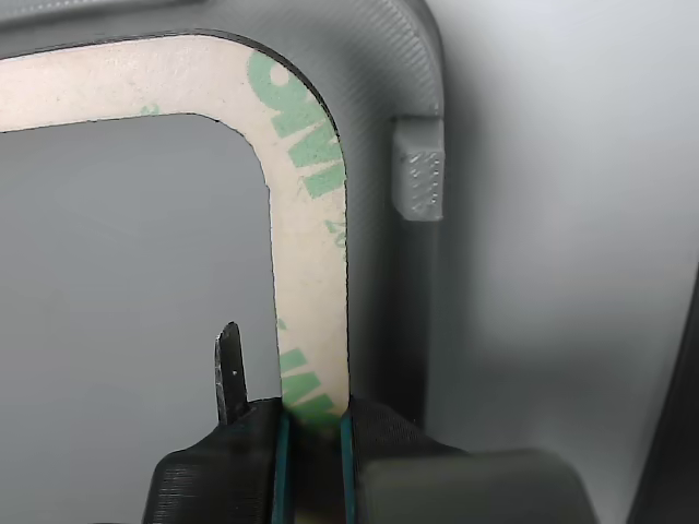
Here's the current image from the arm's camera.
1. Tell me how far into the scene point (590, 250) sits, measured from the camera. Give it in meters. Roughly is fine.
Around 0.20 m.
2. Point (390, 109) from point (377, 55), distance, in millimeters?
About 11 mm.
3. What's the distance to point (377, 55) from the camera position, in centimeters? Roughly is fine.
The camera is 13 cm from point (377, 55).
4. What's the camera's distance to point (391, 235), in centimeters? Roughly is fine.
The depth is 15 cm.
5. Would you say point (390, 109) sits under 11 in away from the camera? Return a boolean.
True
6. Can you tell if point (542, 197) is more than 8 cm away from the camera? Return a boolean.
True
